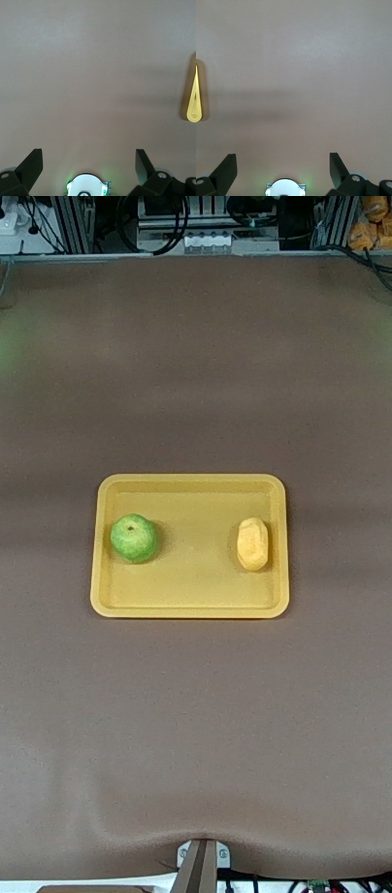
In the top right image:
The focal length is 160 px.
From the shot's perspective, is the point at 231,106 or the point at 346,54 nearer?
the point at 346,54

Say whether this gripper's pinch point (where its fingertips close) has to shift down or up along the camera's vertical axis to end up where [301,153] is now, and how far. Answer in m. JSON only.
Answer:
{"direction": "down", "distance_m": 0.193}

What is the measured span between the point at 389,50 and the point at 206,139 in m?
0.87

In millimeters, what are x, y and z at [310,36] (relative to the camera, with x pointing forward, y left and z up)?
(613, -64, 239)

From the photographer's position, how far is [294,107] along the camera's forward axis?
0.67m

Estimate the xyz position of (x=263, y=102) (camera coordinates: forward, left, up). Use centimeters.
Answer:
(67.1, 13.1, -2.0)

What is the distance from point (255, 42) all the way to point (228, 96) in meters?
0.25

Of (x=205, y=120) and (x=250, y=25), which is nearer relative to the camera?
(x=250, y=25)

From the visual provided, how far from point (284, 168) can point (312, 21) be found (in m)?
0.64

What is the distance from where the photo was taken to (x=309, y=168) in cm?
73.1

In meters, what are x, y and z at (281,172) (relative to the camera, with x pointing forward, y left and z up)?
(0.739, 0.060, -0.351)

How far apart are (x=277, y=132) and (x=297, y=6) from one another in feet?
1.69

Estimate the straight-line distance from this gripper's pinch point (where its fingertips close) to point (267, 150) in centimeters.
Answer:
59.0

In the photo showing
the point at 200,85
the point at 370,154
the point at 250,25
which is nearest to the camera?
the point at 250,25

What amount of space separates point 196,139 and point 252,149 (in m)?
0.26

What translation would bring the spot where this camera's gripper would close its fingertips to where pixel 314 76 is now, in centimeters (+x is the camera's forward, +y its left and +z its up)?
(48.1, -9.3, 14.9)

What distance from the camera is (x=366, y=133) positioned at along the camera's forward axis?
69.1cm

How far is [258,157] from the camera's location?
725mm

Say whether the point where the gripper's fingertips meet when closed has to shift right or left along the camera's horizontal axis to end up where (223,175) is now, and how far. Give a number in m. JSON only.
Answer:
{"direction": "left", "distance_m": 0.043}

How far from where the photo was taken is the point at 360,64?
631mm

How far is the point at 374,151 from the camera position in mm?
708

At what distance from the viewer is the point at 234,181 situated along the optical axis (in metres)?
0.75

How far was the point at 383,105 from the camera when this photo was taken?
0.66 m

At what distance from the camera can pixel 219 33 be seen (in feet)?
2.02

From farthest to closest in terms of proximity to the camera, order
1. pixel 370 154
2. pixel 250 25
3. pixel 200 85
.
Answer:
pixel 370 154 > pixel 200 85 > pixel 250 25

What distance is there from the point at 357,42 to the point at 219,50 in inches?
21.55

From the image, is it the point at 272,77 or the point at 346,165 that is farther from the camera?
the point at 346,165
